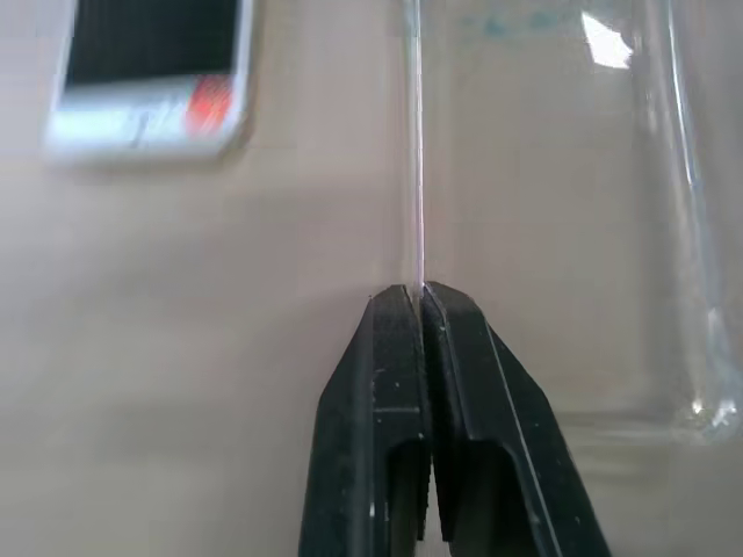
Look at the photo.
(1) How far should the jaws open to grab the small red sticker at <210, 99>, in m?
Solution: 0.011 m
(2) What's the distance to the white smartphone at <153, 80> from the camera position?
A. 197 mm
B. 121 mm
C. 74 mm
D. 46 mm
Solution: B. 121 mm
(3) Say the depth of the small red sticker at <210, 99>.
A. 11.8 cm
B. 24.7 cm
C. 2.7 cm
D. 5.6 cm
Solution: A. 11.8 cm
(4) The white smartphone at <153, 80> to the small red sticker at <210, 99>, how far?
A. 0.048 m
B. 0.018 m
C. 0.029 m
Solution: B. 0.018 m
